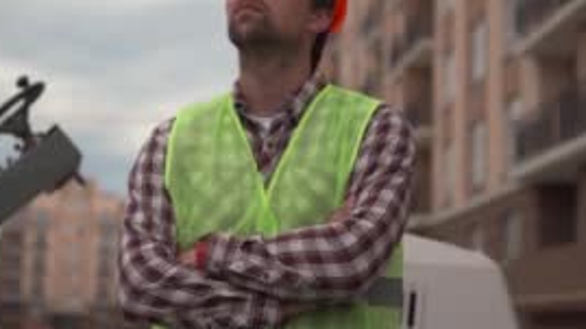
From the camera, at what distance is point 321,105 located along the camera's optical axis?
8.17 feet

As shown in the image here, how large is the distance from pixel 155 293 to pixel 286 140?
1.38 feet

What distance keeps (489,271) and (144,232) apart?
2.60 meters

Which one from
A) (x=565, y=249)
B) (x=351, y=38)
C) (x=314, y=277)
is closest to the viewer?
(x=314, y=277)

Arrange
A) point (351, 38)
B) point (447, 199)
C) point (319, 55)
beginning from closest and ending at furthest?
point (319, 55), point (447, 199), point (351, 38)

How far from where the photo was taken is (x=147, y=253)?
7.78ft

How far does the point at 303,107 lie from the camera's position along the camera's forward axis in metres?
2.52

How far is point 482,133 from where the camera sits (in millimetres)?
35943

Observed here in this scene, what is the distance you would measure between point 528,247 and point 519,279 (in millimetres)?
1214

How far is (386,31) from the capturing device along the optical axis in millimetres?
49439

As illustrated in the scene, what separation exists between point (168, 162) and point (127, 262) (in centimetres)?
23

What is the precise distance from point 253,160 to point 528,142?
28299mm

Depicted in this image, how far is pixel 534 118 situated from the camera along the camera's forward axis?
29817 millimetres

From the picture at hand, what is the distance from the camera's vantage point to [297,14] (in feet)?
8.17

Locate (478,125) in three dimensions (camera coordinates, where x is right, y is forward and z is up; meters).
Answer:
(5.34, 36.33, 1.15)

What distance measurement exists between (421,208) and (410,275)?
38574 millimetres

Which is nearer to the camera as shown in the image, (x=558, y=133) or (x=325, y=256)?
(x=325, y=256)

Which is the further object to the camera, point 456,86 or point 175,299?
point 456,86

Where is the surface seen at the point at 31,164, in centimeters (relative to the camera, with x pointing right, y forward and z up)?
(-71, 333, 0)

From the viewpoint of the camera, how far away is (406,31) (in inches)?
1760

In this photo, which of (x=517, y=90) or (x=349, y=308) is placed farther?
(x=517, y=90)

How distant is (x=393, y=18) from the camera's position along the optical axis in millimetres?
48141

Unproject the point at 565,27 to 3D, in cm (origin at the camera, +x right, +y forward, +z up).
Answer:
(603, 2790, 306)
